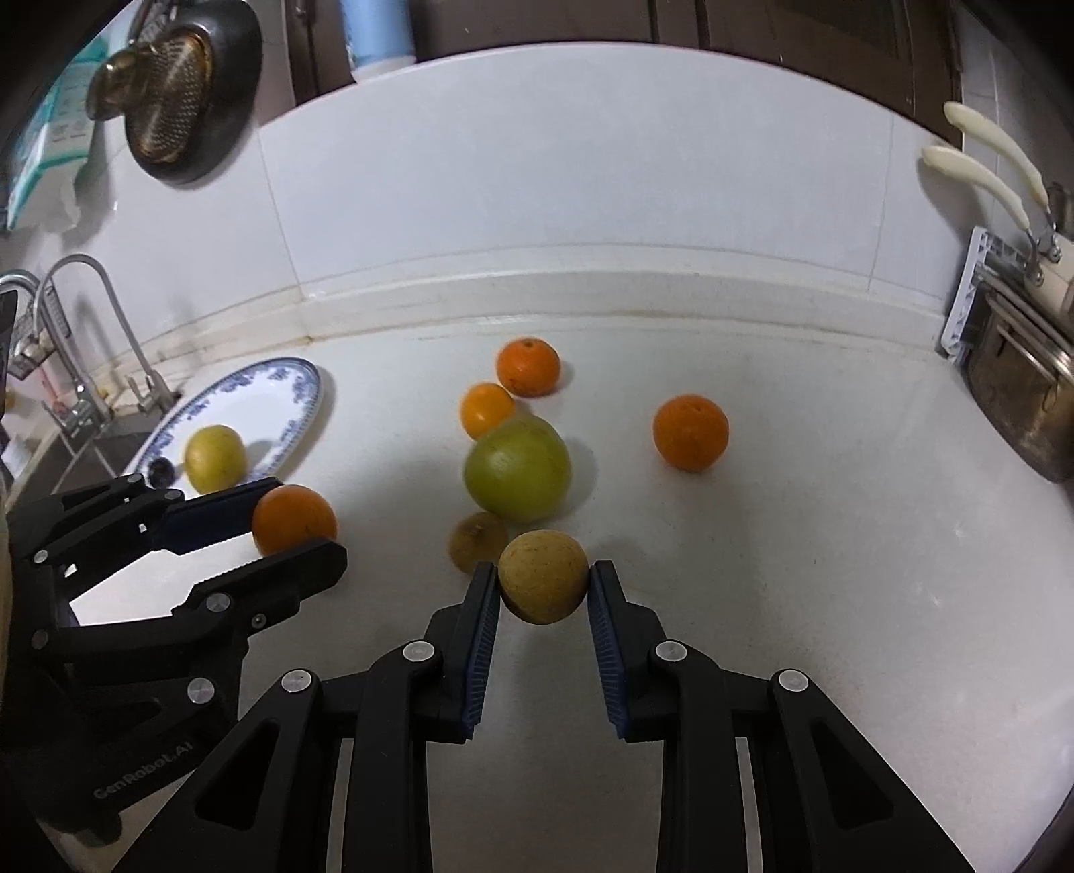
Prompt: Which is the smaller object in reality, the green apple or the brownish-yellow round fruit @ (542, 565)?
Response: the brownish-yellow round fruit

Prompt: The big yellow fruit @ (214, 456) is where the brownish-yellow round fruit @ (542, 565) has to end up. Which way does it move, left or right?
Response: left

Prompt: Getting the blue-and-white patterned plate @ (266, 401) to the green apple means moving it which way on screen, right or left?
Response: right

